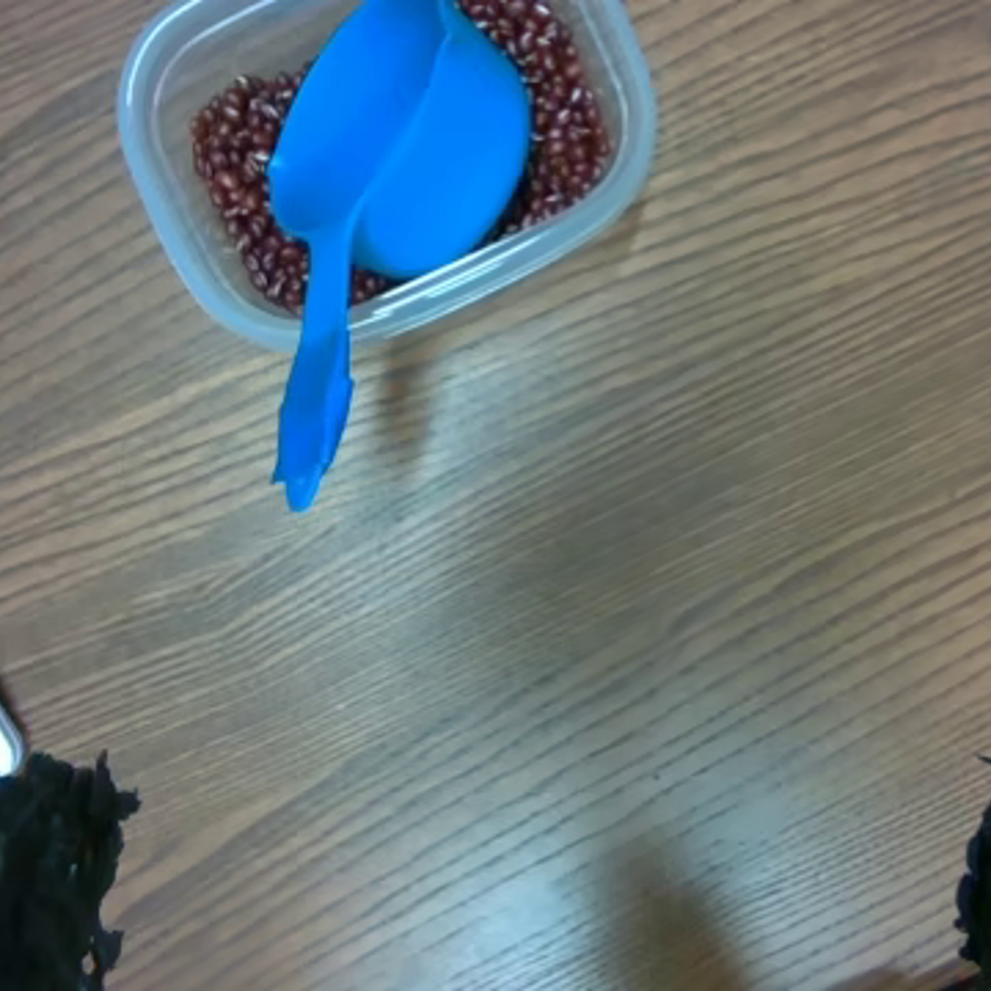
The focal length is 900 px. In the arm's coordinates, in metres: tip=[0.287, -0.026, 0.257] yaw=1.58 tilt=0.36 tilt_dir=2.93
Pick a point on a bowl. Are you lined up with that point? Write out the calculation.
Bowl: pixel (240, 45)
Going straight down, the gripper lands at: (502, 523)
Offset right in the picture ~ -0.086 m
Offset up in the picture ~ 0.164 m
Picture right, in the arm's axes = (cos(yaw), sin(yaw)) = (cos(1.58), sin(1.58)) = (-0.009, 1.000)
Picture up, in the arm's axes = (-sin(yaw), cos(yaw)) = (-1.000, -0.009)
Move = offset right * picture right + offset up * picture up = -0.086 * (-0.009, 1.000) + 0.164 * (-1.000, -0.009) = (-0.163, -0.087) m
New position = tip + move = (0.287, -0.026) + (-0.163, -0.087) = (0.124, -0.113) m
Length of the move = sqrt((-0.163)**2 + (-0.087)**2) = 0.185 m
Lined up (within 0.02 m)? 0.185 >= 0.02, so no
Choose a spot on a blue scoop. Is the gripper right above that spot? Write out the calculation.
Blue scoop: pixel (406, 136)
Going straight down, the gripper lands at: (502, 523)
Offset right in the picture ~ -0.029 m
Offset up in the picture ~ 0.122 m
Picture right, in the arm's axes = (cos(yaw), sin(yaw)) = (cos(1.58), sin(1.58)) = (-0.009, 1.000)
Picture up, in the arm's axes = (-sin(yaw), cos(yaw)) = (-1.000, -0.009)
Move = offset right * picture right + offset up * picture up = -0.029 * (-0.009, 1.000) + 0.122 * (-1.000, -0.009) = (-0.122, -0.030) m
New position = tip + move = (0.287, -0.026) + (-0.122, -0.030) = (0.165, -0.056) m
Length of the move = sqrt((-0.122)**2 + (-0.030)**2) = 0.126 m
Lined up (within 0.02 m)? 0.126 >= 0.02, so no
